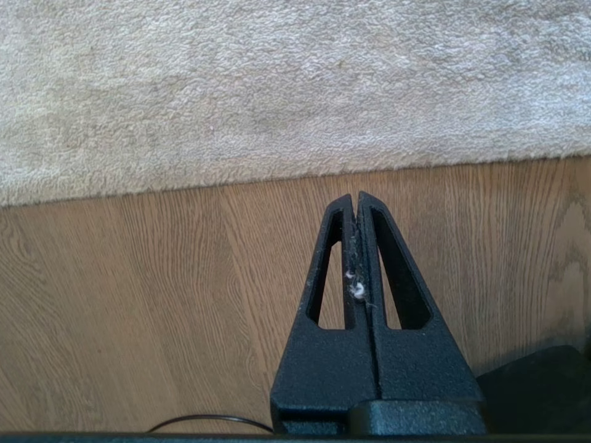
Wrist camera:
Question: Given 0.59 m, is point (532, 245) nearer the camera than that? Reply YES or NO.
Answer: YES

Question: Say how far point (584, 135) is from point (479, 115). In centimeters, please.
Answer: Approximately 10.3 cm.

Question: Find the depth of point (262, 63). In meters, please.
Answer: 0.395 m.

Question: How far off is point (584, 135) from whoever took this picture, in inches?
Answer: Looks like 14.7 in.

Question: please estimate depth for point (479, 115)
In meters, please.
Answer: Estimated at 0.389 m.

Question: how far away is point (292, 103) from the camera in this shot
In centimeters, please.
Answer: It's about 40.7 cm away.

